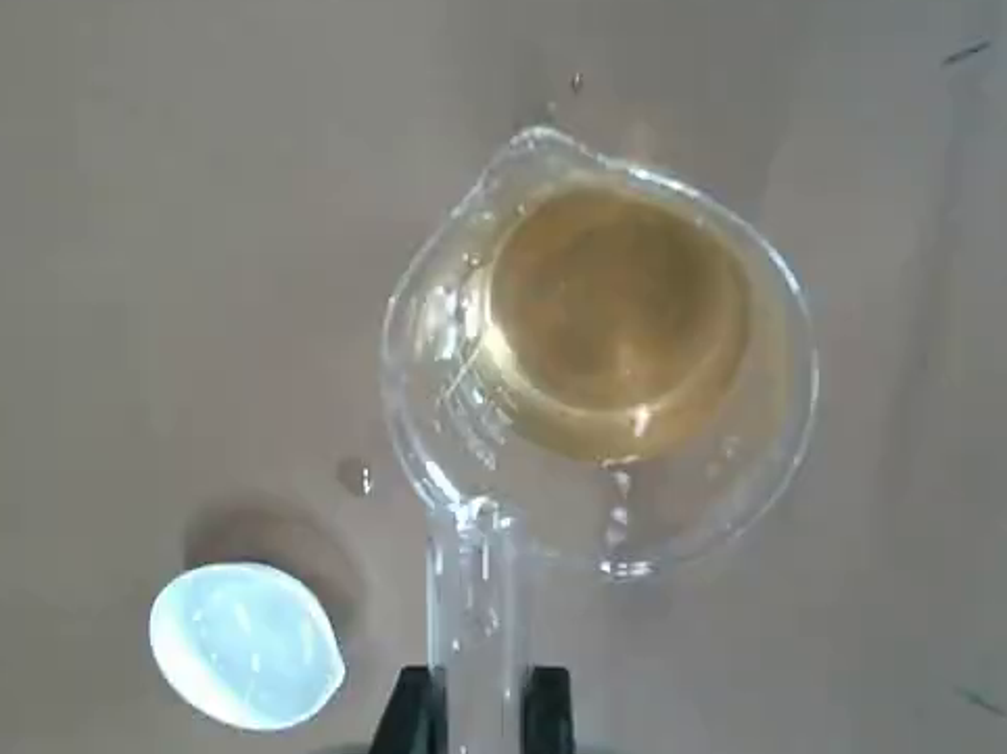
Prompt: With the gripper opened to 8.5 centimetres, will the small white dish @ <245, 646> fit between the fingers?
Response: yes

